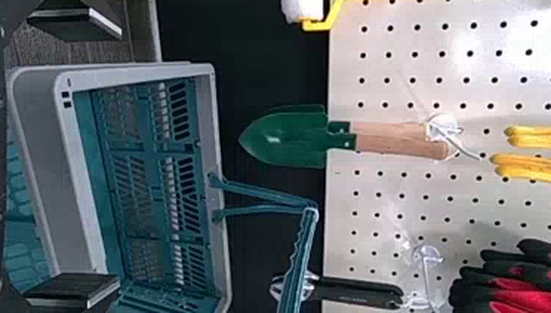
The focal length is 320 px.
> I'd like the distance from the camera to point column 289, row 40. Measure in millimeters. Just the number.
442
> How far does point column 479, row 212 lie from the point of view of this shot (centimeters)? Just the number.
39.9
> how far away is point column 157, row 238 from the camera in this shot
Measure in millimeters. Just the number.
401
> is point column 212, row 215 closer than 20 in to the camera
yes
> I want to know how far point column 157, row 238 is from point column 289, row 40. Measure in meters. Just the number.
0.313
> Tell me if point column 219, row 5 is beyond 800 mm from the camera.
no
